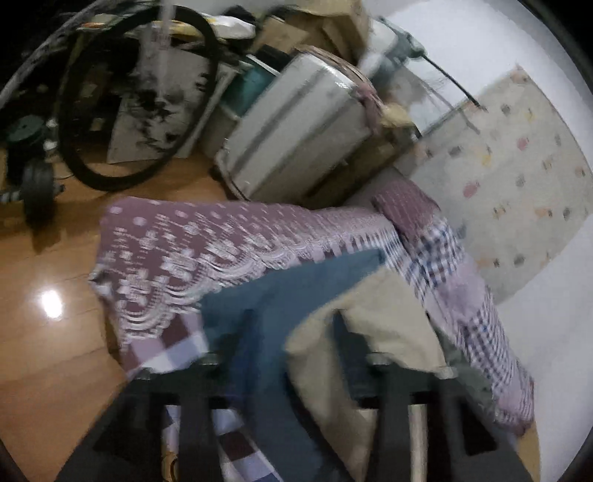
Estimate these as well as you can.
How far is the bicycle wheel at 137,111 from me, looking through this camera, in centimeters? Roughly 55.0 centimeters
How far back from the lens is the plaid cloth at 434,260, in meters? Roughly 0.779 meters
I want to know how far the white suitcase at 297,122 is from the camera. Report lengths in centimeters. Roughly 71.3 centimeters
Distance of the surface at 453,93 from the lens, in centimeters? Roughly 86.1 centimeters
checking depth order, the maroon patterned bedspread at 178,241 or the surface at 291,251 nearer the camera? The maroon patterned bedspread at 178,241
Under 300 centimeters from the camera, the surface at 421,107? Yes
